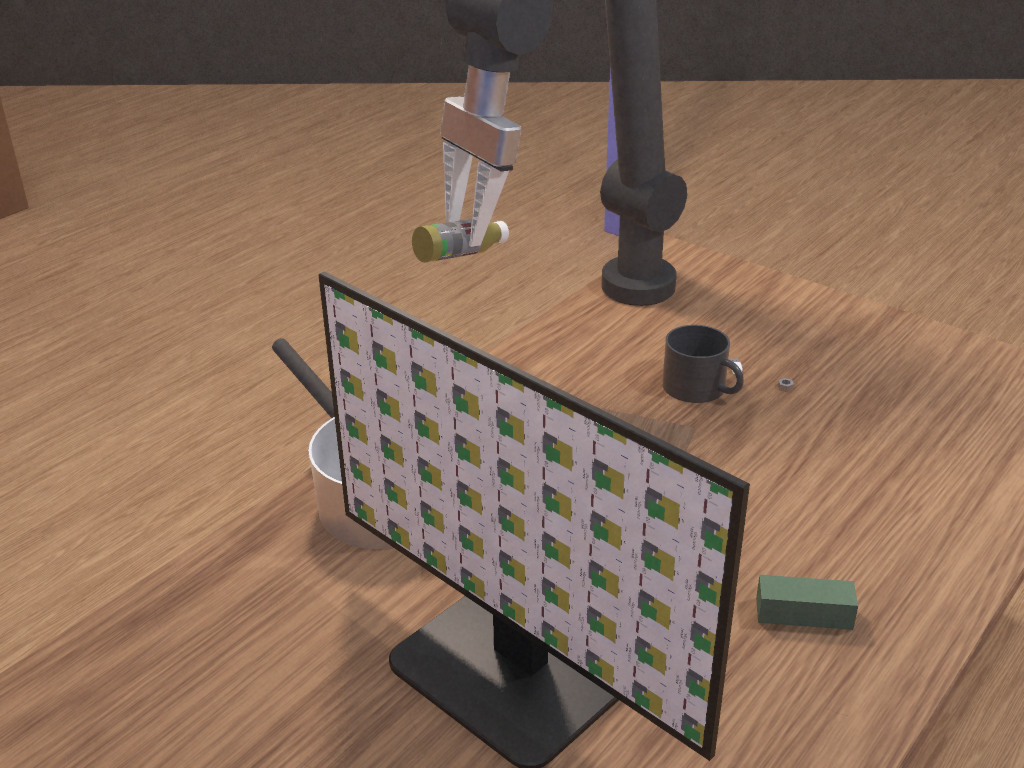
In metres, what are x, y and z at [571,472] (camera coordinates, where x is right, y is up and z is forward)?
(0.052, -0.077, 1.021)

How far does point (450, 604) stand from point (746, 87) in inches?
144.68

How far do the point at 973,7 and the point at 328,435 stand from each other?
12.814ft

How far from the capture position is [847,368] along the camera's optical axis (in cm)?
173.0

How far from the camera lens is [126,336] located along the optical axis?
305.7 centimetres

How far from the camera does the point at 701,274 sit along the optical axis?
6.483 ft

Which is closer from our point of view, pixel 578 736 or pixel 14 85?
pixel 578 736

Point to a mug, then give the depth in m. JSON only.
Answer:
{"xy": [698, 371], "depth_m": 1.629}

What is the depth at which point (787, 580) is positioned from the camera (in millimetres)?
1304

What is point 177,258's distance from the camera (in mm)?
3422

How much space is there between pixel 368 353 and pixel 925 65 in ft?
13.280

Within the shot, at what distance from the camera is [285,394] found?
282.5 cm

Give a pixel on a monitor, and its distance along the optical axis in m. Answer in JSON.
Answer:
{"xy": [533, 537], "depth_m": 1.101}

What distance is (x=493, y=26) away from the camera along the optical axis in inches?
56.16

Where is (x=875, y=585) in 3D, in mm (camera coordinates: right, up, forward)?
(416, -230, 1348)

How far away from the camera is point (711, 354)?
67.10 inches

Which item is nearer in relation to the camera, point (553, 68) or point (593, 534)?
point (593, 534)

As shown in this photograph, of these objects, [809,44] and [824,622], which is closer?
[824,622]

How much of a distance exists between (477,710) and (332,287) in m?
0.449
